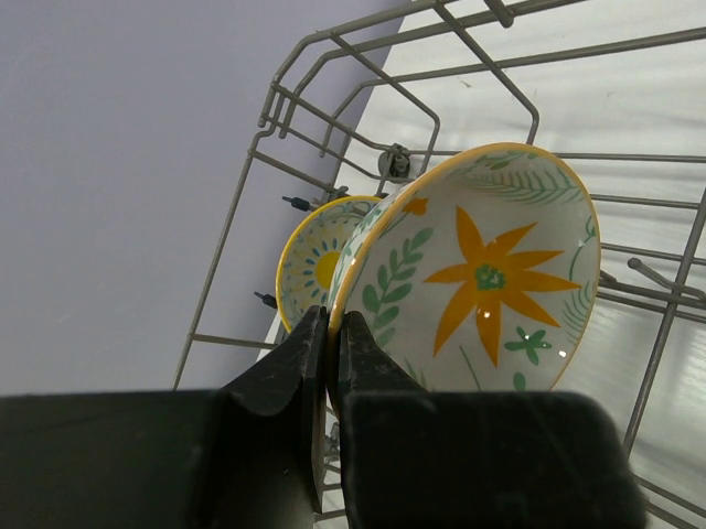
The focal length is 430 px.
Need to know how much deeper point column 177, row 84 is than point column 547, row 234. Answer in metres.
0.222
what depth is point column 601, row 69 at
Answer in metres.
0.299
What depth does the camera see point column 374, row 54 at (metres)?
0.487
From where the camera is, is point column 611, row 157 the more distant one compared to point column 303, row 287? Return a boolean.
false
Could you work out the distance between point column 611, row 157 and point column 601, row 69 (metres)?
0.074
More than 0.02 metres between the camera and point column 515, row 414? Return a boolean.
true
